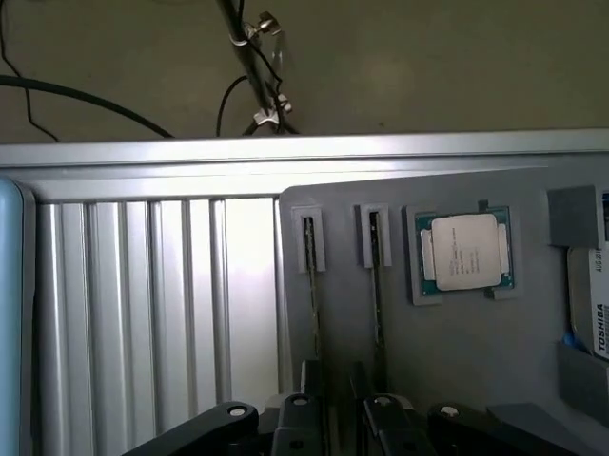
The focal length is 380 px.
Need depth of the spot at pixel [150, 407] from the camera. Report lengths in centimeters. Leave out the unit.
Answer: 23.7
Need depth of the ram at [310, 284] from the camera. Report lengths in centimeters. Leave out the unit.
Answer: 21.2
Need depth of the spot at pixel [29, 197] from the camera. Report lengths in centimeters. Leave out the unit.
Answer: 21.6
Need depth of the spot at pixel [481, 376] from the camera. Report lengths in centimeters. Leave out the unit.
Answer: 22.7
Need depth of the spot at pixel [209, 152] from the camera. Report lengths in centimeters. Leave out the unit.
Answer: 23.4
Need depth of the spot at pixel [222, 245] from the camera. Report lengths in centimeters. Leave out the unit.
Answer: 23.8
